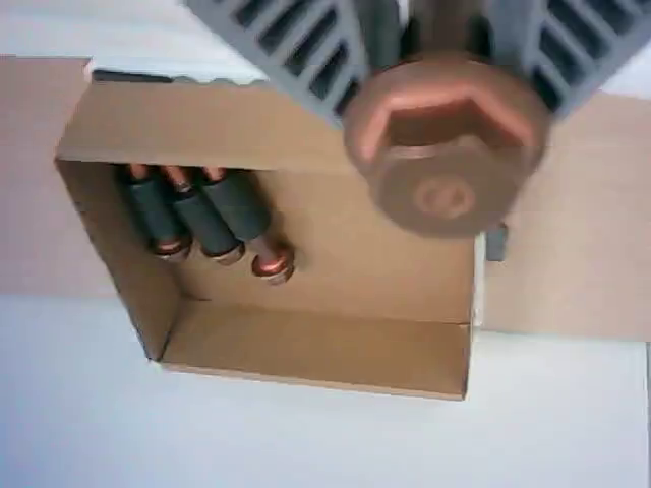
Q1. Estimate the camera's range to pixel column 128, row 418. I need it in inches. Number only.
A1. 10.8

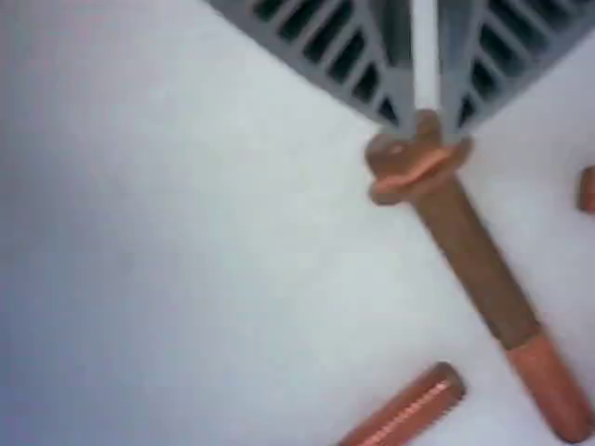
Q2. Estimate the camera's range to pixel column 268, row 188. I need it in inches. Number only.
A2. 7.2

